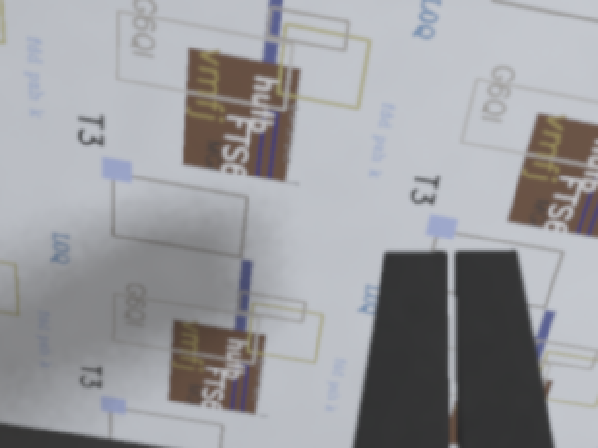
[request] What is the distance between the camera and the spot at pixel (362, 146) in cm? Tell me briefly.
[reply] 15.3 cm or so.
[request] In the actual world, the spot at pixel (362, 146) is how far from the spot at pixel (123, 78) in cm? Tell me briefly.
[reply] About 3.9 cm, straight-line.
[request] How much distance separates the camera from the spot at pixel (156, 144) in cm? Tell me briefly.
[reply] Somewhere near 15.8 cm.
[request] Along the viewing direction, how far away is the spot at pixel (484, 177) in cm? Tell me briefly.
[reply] Maybe 15.2 cm.
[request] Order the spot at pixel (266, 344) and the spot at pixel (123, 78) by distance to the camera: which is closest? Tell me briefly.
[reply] The spot at pixel (123, 78), I think.
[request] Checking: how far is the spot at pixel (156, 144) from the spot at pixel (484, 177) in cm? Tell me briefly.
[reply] Around 5.5 cm, point to point.
